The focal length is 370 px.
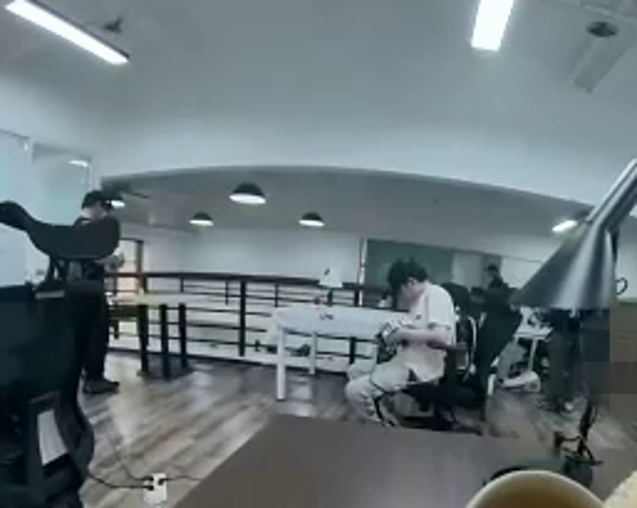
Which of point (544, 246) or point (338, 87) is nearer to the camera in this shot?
point (338, 87)

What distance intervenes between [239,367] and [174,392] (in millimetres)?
968

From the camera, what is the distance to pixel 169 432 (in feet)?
7.326

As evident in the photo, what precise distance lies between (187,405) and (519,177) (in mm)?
3507

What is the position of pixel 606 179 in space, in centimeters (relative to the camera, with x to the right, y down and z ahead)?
(269.7, -95.2, 314.9)

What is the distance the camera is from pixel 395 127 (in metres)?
3.717

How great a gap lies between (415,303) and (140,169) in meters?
3.744

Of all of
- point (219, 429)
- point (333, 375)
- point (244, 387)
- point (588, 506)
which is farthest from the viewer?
point (333, 375)

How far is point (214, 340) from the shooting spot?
449.1 cm

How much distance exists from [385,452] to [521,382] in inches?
146.80

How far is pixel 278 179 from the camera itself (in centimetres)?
574.2

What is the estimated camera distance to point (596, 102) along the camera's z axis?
3183mm

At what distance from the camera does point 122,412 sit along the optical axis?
253.4 cm

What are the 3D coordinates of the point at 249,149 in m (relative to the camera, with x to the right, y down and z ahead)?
(-0.714, -1.067, 4.156)

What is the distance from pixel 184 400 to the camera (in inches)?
112.07

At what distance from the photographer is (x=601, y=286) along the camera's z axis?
1.264ft

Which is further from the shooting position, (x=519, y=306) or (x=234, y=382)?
(x=234, y=382)

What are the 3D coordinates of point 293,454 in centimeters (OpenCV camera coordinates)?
(-5.2, 30.0, 53.0)

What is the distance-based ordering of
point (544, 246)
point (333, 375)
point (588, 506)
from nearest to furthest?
point (588, 506)
point (333, 375)
point (544, 246)

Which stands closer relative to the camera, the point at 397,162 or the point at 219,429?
the point at 219,429

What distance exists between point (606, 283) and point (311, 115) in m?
3.846

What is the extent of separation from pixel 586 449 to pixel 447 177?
3.434 metres

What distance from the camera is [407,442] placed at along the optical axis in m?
0.575
